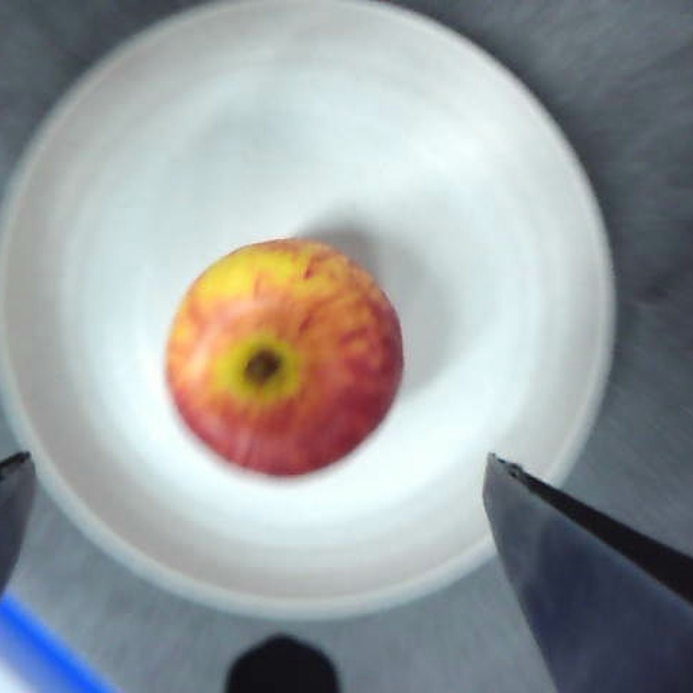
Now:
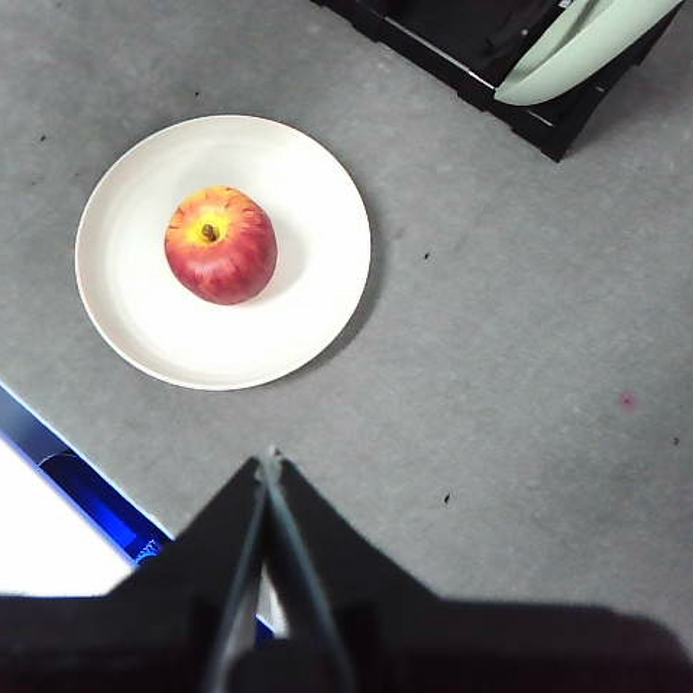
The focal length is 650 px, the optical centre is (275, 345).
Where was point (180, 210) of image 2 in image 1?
[195, 311]
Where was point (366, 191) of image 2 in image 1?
[602, 183]
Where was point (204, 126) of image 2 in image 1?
[254, 20]
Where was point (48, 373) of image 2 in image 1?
out of view
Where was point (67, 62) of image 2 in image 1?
out of view
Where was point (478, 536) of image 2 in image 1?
out of view
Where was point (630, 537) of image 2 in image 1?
out of view
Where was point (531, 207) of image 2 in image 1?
out of view
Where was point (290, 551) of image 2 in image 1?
on the gripper
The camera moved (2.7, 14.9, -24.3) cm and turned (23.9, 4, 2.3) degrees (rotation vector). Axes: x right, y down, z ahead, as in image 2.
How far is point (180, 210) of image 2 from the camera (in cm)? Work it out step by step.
In image 1: (195, 311)
Lens distortion: small
Corrected for the turn = (195, 311) rotated by (-23.9, -4, -2.3) degrees = (145, 599)
Disparity in y = 599 - 210 = 389 px
Pixels from centre = 599 - 345 = 254 px
Depth = (focal length × move down - pixels from centre × move ahead) / disparity = (650 × 14.9 - 254 × (-24.3)) / 389 = (9685 - (-6172.2)) / 389 = 15857.2 / 389 = 40.8 cm
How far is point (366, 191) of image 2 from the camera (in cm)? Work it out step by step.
In image 1: (602, 183)
Lens distortion: small
Corrected for the turn = (602, 183) rotated by (-23.9, -4, -2.3) degrees = (540, 448)
Disparity in y = 448 - 191 = 257 px
Pixels from centre = 448 - 345 = 103 px
Depth = (focal length × move down - pixels from centre × move ahead) / disparity = (650 × 14.9 - 103 × (-24.3)) / 257 = (9685 - (-2502.9)) / 257 = 12187.9 / 257 = 47.4 cm
